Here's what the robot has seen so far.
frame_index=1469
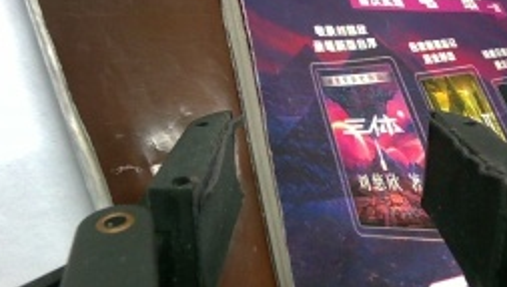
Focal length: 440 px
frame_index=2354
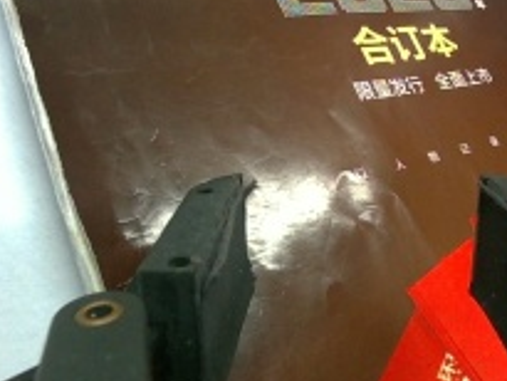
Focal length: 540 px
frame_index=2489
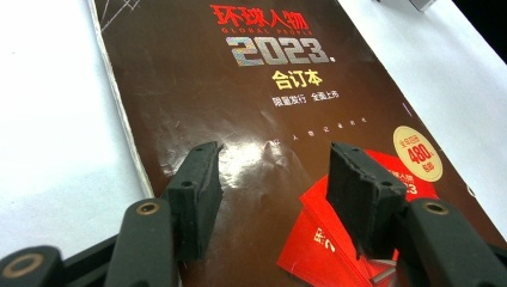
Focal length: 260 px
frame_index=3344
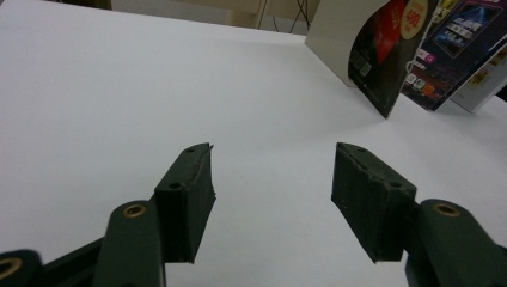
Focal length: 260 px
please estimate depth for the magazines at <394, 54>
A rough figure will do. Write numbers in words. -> Two hundred ninety-six millimetres
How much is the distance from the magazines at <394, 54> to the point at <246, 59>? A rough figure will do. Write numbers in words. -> One hundred seventy-nine millimetres
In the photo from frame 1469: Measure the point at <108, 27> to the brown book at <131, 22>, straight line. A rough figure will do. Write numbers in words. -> Seven millimetres
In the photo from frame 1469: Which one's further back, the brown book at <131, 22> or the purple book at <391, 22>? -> The purple book
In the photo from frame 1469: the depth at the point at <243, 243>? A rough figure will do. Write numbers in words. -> One hundred sixteen millimetres
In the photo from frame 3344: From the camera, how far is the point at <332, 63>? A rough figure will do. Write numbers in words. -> Three hundred ninety-one millimetres
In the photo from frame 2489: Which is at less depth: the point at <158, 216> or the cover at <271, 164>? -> The point at <158, 216>
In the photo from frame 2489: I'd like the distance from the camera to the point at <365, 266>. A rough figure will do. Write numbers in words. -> One hundred twenty-four millimetres
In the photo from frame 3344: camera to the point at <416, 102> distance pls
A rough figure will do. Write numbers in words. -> Three hundred eighty-seven millimetres
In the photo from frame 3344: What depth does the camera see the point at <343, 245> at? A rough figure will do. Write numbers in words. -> One hundred seventy-seven millimetres
